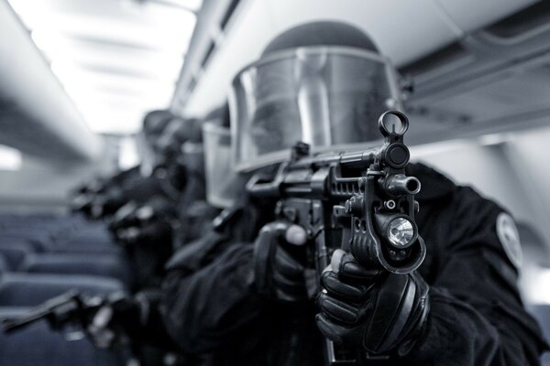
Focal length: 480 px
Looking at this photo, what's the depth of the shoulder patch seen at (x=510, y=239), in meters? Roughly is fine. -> Approx. 0.73 meters
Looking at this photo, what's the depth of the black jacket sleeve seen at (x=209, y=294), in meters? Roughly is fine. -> Approx. 0.83 meters
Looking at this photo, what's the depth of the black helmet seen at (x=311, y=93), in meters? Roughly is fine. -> Approx. 0.78 meters
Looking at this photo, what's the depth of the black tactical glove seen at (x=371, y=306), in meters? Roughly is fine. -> Approx. 0.50 meters
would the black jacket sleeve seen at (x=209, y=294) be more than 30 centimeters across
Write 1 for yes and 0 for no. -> 0
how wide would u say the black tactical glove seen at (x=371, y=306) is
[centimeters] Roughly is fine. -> Approx. 12 centimeters
